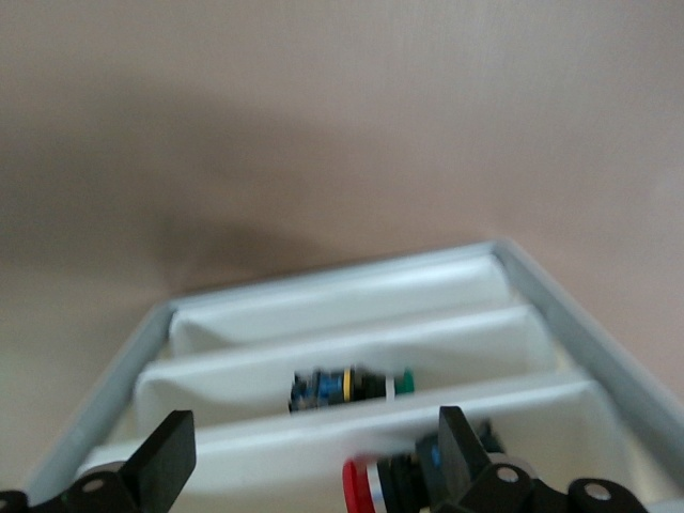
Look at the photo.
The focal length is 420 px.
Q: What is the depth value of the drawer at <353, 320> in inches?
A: 12.8 inches.
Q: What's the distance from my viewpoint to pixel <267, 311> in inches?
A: 12.9 inches.
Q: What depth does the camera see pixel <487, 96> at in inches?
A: 10.8 inches.
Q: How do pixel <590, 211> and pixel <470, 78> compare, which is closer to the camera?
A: Pixel <470, 78>.
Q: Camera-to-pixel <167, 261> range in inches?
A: 12.9 inches.
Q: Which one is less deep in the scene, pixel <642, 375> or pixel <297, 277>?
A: Pixel <642, 375>.
